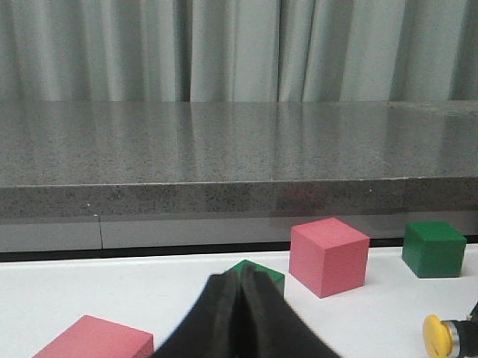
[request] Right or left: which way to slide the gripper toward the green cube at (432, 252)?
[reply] right
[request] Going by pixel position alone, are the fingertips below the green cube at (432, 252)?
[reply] yes
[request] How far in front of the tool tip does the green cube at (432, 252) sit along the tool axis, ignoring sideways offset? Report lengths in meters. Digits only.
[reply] 0.341
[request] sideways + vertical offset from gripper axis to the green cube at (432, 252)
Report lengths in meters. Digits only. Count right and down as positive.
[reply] 0.218, 0.154
